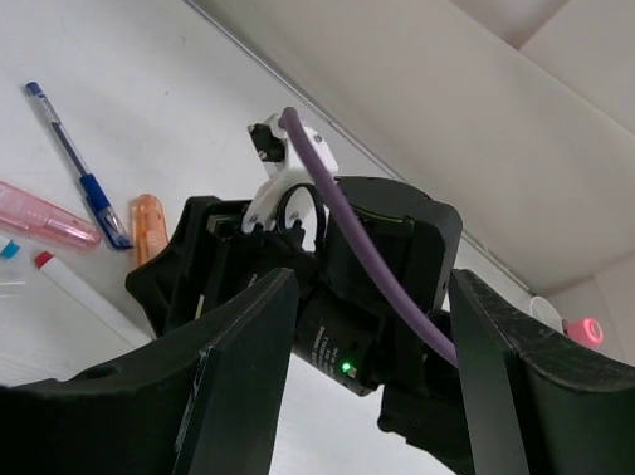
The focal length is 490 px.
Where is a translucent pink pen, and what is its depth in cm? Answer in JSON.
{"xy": [11, 207], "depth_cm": 31.7}
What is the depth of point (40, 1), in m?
0.42
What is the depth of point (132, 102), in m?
0.45
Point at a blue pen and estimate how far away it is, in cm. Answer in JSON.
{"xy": [106, 216], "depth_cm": 37.3}
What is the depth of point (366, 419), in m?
0.50
